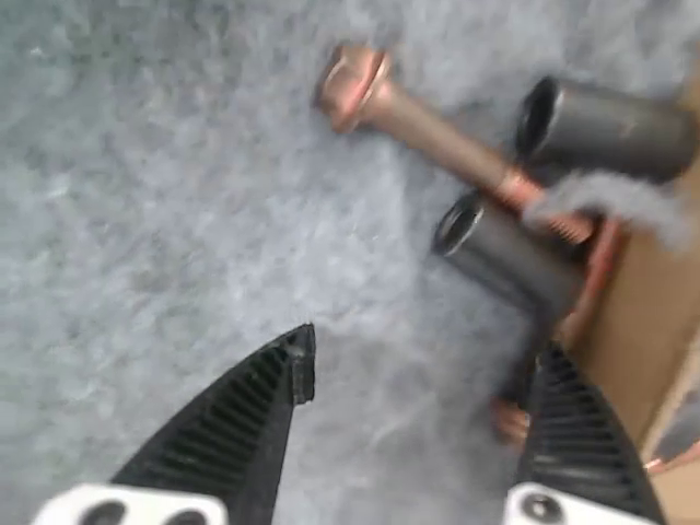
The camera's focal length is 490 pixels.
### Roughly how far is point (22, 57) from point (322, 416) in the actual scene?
approx. 115 millimeters

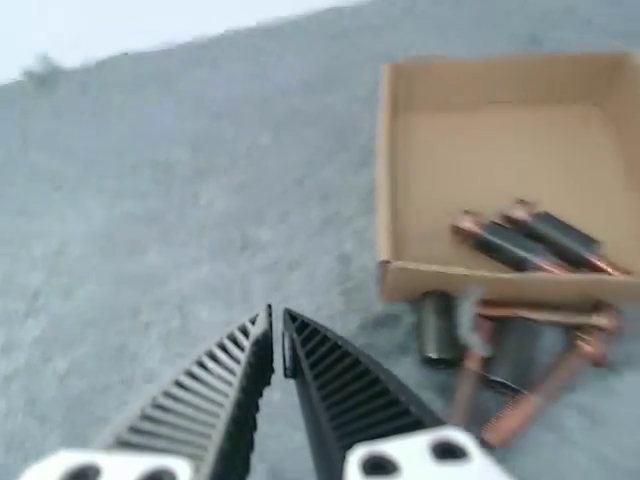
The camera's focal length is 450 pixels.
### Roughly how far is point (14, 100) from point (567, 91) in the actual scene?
approx. 383 millimeters

